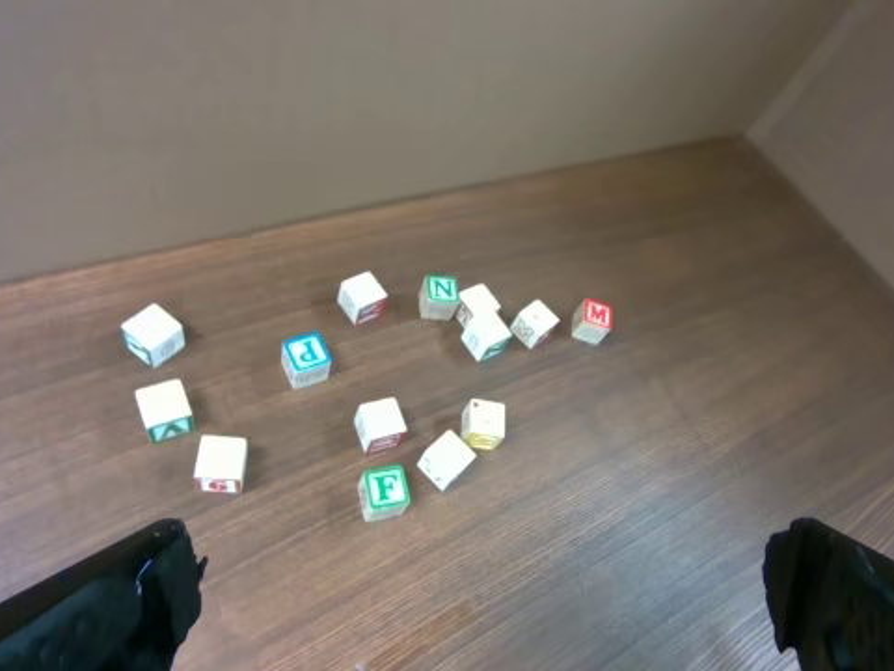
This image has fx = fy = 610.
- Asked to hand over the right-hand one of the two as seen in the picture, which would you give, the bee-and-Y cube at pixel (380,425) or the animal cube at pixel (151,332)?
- the bee-and-Y cube
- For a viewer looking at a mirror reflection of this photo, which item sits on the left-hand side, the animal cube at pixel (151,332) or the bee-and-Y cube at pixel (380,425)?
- the bee-and-Y cube
